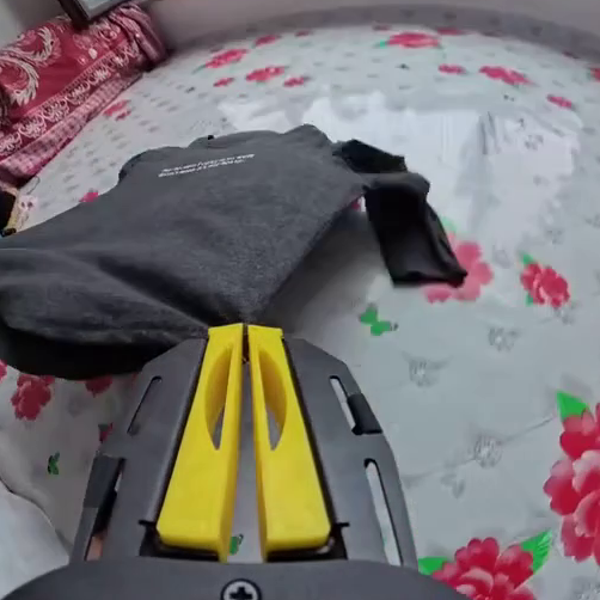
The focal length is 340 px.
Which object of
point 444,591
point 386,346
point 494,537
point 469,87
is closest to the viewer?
point 444,591

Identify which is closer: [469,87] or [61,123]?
[469,87]

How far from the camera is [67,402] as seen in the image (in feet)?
1.348

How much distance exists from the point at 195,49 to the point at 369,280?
1.585 m

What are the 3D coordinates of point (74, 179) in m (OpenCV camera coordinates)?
(-0.673, -0.398, 0.856)

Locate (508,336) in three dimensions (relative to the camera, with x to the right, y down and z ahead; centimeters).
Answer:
(24.8, 3.5, 36.2)

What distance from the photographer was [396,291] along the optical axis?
42.1 centimetres

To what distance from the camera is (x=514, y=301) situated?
0.386 metres

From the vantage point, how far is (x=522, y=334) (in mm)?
361

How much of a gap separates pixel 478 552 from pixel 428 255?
1.134 feet

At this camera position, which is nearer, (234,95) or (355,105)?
(355,105)

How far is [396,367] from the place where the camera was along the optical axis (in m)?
0.366

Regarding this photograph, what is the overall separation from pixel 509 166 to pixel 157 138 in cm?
85.2

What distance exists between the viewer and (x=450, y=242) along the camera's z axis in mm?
450

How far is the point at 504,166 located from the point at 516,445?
0.456 metres

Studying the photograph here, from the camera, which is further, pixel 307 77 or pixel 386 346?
pixel 307 77

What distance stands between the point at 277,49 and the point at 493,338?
3.945ft

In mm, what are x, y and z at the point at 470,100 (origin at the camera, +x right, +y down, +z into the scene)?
(399, -446, 656)

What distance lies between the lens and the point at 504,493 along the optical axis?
27.2 cm

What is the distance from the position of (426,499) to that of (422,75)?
91.2cm

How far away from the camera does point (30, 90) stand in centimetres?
93.1

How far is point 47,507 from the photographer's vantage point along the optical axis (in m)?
0.315

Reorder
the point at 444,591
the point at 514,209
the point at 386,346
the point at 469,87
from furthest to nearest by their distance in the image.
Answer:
1. the point at 469,87
2. the point at 514,209
3. the point at 386,346
4. the point at 444,591
